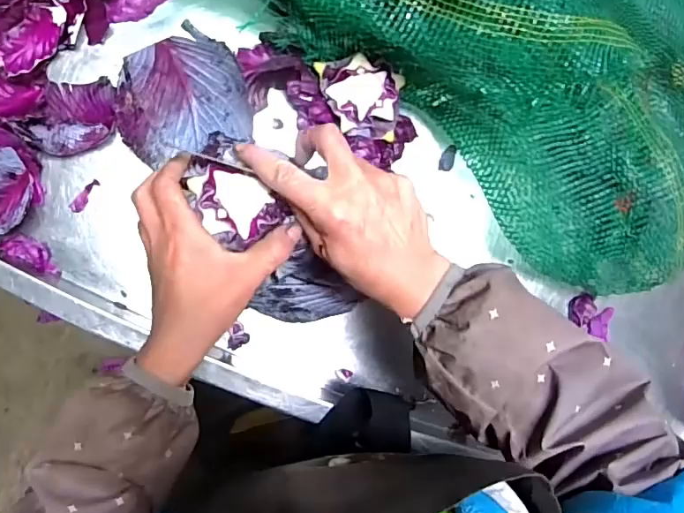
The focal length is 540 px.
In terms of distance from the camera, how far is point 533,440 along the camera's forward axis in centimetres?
31.5

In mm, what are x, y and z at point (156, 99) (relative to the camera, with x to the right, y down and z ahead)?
(-156, -134, 430)

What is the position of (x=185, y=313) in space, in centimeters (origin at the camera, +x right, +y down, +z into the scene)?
(-9.5, 3.6, 32.6)

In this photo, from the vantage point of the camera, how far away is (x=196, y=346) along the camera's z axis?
327mm

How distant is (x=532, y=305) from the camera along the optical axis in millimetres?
316

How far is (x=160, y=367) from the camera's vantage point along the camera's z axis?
320 millimetres

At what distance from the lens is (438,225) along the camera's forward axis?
1.618 ft

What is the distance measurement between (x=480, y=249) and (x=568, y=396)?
218 mm

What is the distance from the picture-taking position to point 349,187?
1.111 ft

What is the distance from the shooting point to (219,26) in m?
0.44

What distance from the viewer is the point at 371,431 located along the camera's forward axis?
1.366 ft

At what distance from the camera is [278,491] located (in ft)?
1.01

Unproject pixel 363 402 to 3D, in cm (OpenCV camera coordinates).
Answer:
(2.2, 11.8, 43.3)
